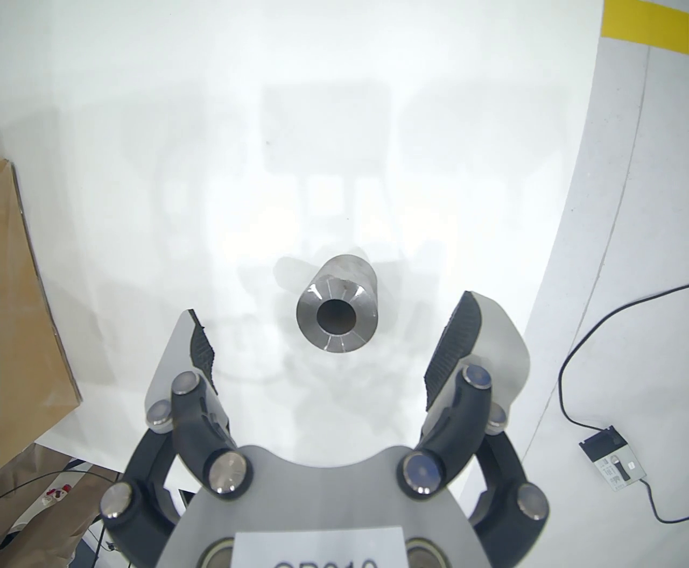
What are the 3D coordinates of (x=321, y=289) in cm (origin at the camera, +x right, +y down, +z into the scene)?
(-0.8, 0.1, 11.9)

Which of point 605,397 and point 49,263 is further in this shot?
point 605,397

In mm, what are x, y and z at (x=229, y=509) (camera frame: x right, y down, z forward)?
(-22, 44, 52)

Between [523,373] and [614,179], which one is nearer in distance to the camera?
[523,373]

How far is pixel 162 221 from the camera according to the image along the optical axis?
0.17 meters

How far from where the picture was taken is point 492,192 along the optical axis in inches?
5.46

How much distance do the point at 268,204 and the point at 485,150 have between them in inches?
4.93

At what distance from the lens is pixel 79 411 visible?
0.26m

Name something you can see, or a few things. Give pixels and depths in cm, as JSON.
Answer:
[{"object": "tabletop", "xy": [323, 108], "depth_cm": 13.5}]

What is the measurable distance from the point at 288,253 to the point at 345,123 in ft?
0.27

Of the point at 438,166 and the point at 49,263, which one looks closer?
the point at 438,166

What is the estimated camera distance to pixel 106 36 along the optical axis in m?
0.13

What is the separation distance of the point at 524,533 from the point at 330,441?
18.3 centimetres

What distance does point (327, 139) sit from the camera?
14.1 cm

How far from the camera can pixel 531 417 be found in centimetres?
82.2

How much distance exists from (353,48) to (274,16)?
44mm

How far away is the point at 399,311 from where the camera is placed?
0.565 feet

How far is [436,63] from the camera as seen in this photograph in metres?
0.12
